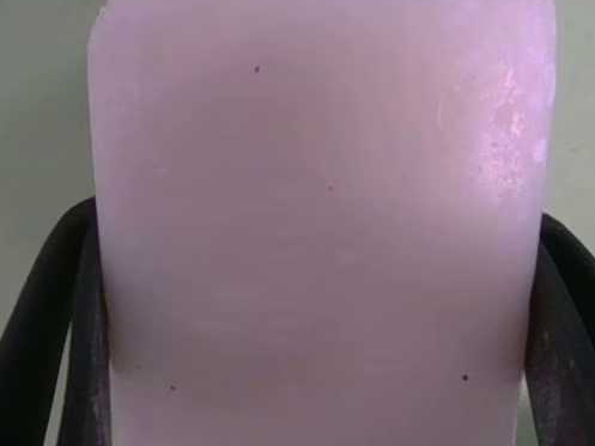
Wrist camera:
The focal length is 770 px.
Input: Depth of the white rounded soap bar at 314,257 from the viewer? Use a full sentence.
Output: The depth at the white rounded soap bar at 314,257 is 0.111 m.
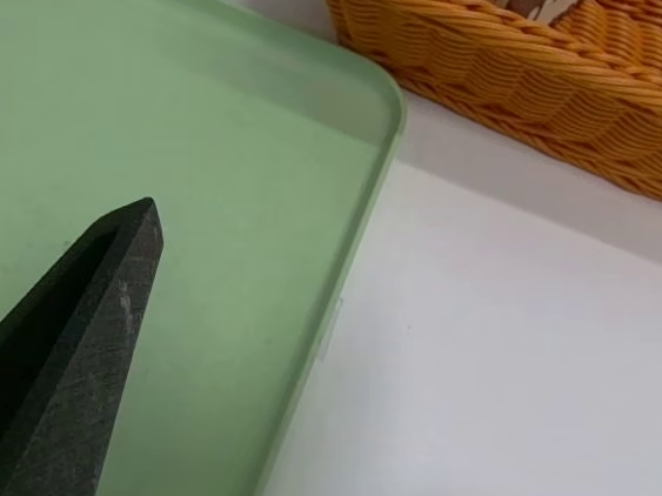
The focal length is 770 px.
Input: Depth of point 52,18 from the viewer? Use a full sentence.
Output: The depth at point 52,18 is 0.372 m.
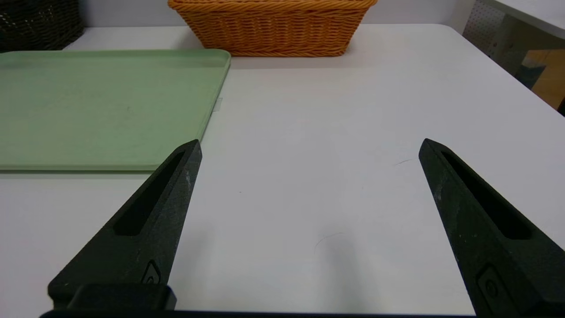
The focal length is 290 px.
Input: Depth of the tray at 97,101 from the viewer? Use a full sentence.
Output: The depth at the tray at 97,101 is 0.359 m.
